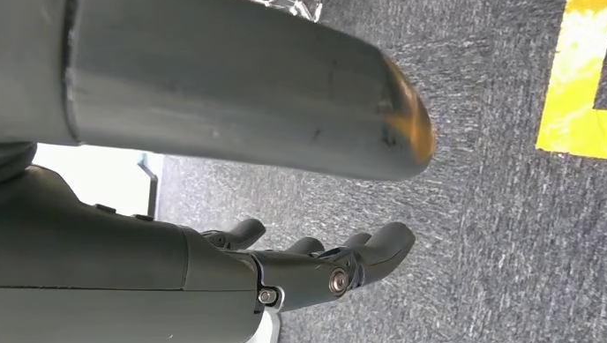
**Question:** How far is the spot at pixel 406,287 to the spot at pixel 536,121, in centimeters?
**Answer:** ~28.4 centimeters

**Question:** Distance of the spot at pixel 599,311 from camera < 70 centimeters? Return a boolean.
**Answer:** true

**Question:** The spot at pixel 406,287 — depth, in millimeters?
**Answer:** ~551 millimeters

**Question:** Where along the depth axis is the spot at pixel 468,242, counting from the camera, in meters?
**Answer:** ~0.471 meters

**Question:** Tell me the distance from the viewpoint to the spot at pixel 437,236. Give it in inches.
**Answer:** ~20.0 inches

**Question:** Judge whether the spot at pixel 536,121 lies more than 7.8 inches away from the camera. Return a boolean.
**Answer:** true

